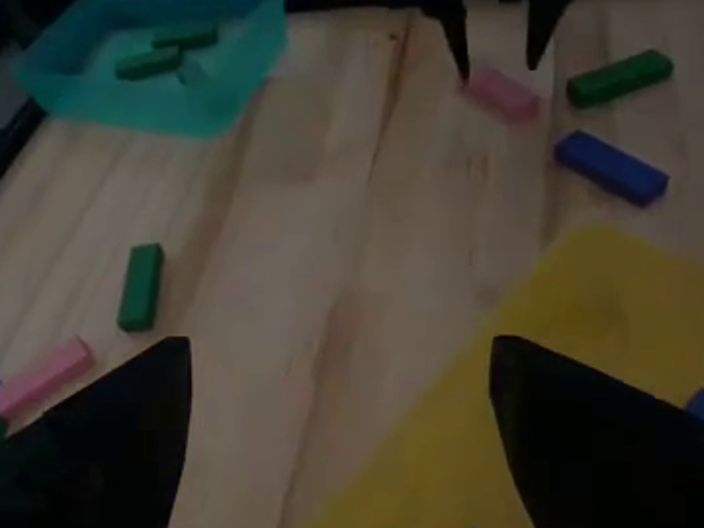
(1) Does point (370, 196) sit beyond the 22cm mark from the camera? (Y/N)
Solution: Y
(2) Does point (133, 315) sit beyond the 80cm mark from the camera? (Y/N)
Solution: N
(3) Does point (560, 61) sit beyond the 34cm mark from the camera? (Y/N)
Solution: Y
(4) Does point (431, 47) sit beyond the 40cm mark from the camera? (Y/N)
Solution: Y
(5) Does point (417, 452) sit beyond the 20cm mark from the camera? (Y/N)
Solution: Y
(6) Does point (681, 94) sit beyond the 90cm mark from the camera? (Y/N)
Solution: N
